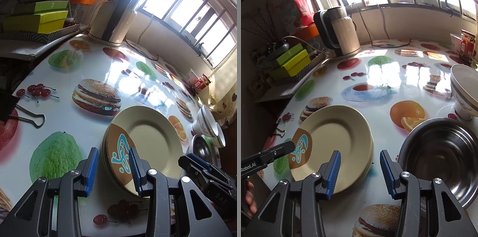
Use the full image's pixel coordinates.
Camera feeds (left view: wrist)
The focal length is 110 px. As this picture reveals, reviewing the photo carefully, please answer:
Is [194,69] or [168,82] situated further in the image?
[194,69]

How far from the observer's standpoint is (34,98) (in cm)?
14.8

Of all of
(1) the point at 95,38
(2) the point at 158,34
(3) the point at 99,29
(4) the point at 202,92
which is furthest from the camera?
(4) the point at 202,92

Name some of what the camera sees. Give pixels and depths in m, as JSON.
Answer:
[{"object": "worktop", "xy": [69, 133], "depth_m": 0.150}]

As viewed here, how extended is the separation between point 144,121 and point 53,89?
172 mm

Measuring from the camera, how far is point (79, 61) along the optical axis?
239 mm

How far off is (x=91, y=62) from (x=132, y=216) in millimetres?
332

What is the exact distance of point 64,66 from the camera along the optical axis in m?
0.210

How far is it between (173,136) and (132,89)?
0.143m

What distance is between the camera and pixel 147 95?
0.280m

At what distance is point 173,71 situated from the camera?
1.850 ft

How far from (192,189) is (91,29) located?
510mm

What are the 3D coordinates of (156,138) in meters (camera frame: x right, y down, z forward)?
(0.067, 0.034, 0.186)

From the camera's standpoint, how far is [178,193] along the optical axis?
0.057 meters

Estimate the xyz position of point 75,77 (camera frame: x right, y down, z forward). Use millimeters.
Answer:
(-86, -85, 209)

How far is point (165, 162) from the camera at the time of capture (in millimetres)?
172

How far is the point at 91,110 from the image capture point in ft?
0.609

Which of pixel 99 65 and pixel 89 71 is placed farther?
pixel 99 65
